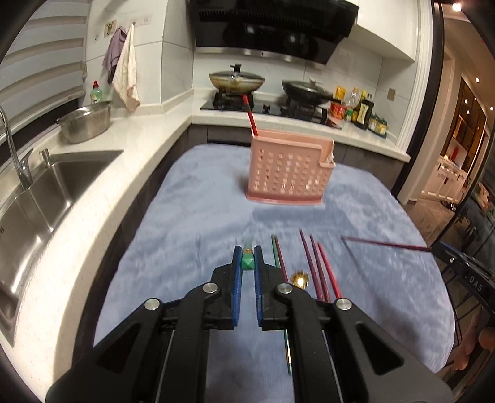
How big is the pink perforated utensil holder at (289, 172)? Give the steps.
Physical size ≈ 16.0 cm
Edges: (288, 204), (295, 133)
Size in pixels = √((295 − 288)² + (204 − 133)²) = 71 px
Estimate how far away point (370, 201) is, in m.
0.457
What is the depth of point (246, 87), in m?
0.877
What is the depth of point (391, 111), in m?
0.990
